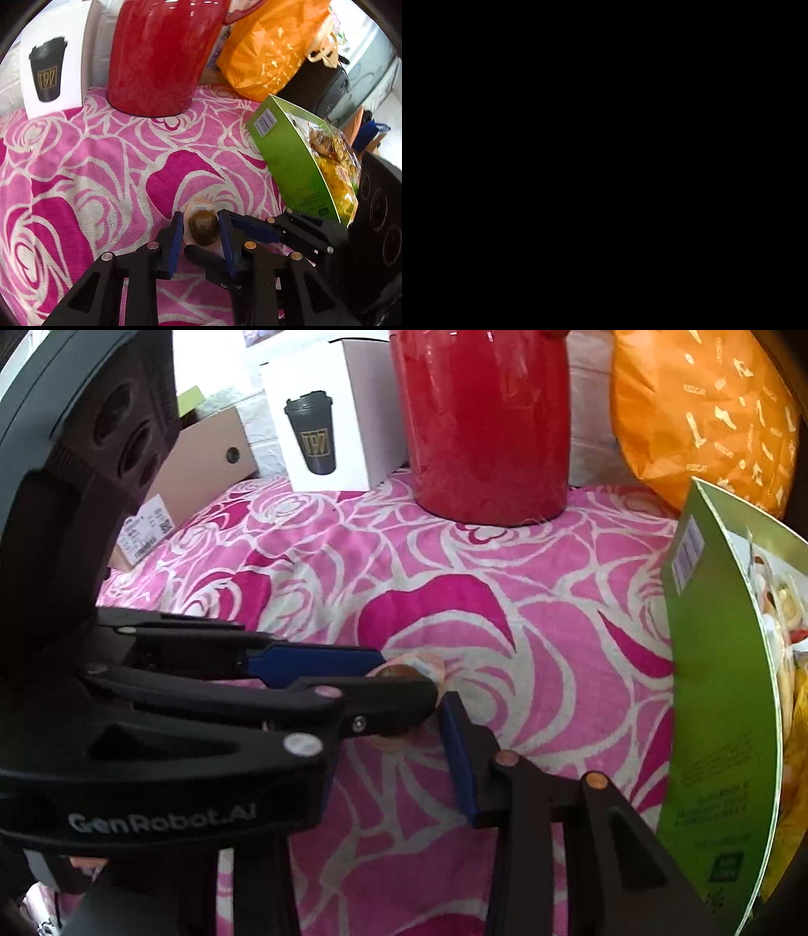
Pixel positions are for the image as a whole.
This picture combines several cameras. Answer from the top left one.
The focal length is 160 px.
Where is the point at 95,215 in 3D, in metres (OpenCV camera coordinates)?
(-0.080, 0.029, 0.094)

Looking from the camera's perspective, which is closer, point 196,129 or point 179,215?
point 179,215

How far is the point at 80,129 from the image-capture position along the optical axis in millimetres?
119

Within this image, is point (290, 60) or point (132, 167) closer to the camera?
point (132, 167)

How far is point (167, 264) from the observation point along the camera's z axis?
2.70 inches

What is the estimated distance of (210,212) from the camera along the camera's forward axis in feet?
0.436

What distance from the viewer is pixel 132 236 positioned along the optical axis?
3.92 inches

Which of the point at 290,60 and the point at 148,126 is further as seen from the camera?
the point at 290,60

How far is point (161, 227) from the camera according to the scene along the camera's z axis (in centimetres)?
11.2

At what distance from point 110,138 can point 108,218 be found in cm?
7.8

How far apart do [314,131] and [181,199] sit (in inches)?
9.97

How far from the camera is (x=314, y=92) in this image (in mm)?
265

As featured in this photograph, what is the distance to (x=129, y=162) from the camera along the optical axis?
0.127 meters

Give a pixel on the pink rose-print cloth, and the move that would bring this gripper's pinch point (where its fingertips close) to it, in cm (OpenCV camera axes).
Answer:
[100, 163], offset (-8.8, -4.6, -1.7)

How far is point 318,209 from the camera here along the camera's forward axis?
13.9 centimetres

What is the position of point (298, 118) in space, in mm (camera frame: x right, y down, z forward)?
(203, -120, 262)

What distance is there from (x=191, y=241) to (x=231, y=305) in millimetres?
69

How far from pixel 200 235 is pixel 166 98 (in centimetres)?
15.8
